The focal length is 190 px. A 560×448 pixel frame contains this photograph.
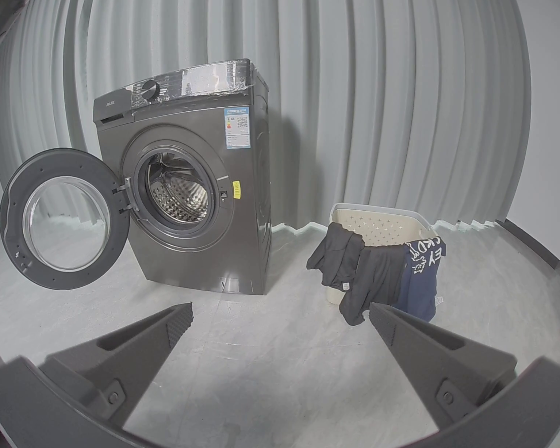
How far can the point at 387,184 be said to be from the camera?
109.8 centimetres

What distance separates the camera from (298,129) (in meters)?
0.946

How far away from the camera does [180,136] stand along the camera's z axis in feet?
1.580

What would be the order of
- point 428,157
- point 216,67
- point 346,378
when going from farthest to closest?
1. point 428,157
2. point 346,378
3. point 216,67

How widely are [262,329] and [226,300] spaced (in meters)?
0.208

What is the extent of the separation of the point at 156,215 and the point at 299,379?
75.6 centimetres

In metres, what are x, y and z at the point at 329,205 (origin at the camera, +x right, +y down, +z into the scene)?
(0.312, -0.119, 1.185)

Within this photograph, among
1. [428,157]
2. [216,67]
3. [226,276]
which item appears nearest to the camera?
[216,67]

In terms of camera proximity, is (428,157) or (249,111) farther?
(428,157)

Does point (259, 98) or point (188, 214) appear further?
point (188, 214)

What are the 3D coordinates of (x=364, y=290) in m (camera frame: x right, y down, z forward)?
(0.276, 0.218, 0.579)

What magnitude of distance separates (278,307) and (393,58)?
4.675 ft

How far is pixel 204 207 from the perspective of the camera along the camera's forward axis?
0.853m

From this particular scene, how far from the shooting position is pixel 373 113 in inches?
34.46

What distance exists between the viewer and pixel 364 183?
1078mm

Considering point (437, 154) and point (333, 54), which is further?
point (437, 154)

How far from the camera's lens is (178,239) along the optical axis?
0.655 m

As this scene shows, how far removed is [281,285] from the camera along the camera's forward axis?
84.9 centimetres

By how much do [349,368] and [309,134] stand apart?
3.525 feet

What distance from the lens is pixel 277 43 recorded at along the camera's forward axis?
0.760m

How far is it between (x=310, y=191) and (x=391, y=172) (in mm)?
529

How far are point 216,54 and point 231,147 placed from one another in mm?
790

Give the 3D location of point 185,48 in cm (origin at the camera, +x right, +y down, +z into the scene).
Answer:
(-52.1, -96.1, 72.3)
